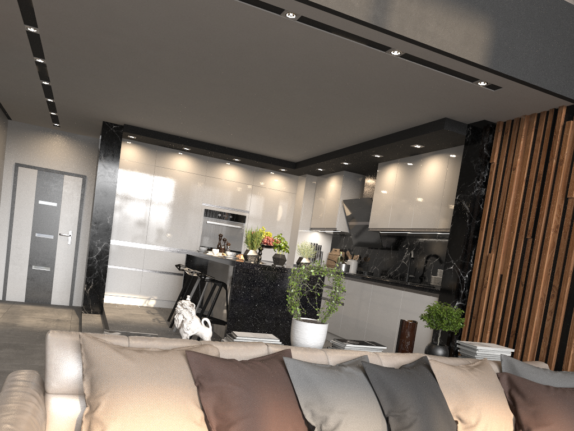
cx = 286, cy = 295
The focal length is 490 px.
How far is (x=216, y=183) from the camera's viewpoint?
7.34 m

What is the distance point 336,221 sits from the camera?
691 cm

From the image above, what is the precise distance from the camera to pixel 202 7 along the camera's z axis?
115 inches

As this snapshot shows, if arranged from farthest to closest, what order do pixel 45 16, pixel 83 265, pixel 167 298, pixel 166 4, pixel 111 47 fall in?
pixel 83 265 > pixel 167 298 > pixel 111 47 > pixel 45 16 > pixel 166 4

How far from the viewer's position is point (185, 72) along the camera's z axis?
4.07 m

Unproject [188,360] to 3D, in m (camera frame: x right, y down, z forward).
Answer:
(-0.40, 0.27, 2.00)

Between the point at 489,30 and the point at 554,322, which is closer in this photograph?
the point at 489,30

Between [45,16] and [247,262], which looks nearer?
[45,16]

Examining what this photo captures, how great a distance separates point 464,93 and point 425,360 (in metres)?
2.19

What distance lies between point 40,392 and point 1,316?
4.99 meters

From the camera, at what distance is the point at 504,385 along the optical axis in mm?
2776

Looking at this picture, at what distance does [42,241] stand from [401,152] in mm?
5457

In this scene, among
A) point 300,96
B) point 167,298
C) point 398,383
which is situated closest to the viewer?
point 398,383

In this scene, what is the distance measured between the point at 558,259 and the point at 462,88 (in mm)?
1427

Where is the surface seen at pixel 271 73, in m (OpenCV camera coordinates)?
(-0.12, -1.73, 3.82)

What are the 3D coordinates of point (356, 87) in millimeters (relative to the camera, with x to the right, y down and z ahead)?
(551, -1638, 3874)

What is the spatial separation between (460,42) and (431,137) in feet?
5.08

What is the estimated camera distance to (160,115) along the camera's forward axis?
5.66 meters

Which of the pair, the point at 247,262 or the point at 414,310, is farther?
the point at 414,310

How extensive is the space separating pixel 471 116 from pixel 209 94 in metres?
2.35

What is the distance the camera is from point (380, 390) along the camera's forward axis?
7.60 feet

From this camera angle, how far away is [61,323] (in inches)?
247

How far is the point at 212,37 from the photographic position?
10.9 ft
